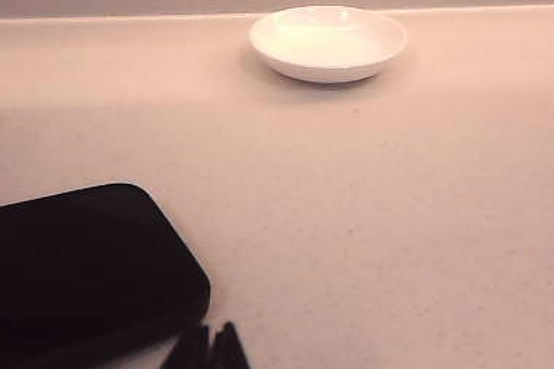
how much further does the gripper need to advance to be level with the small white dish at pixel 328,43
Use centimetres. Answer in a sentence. Looking down the gripper's axis, the fingertips are behind the small white dish at pixel 328,43 by 34.4 centimetres.
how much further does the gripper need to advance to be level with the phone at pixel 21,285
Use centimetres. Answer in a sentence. Looking down the gripper's axis, the fingertips are behind the phone at pixel 21,285 by 10.3 centimetres.
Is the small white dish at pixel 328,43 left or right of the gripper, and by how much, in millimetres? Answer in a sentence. Measured sideways from the fingers, the position of the small white dish at pixel 328,43 is 38 millimetres right.
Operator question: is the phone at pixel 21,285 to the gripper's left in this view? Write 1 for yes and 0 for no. 1
